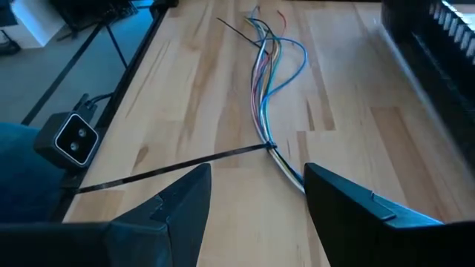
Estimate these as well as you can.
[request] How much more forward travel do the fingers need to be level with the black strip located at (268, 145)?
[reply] 14.2 centimetres.
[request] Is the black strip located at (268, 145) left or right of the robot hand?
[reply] Right.
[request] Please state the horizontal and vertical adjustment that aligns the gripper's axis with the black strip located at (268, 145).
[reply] Right by 2.3 centimetres / down by 4.7 centimetres.
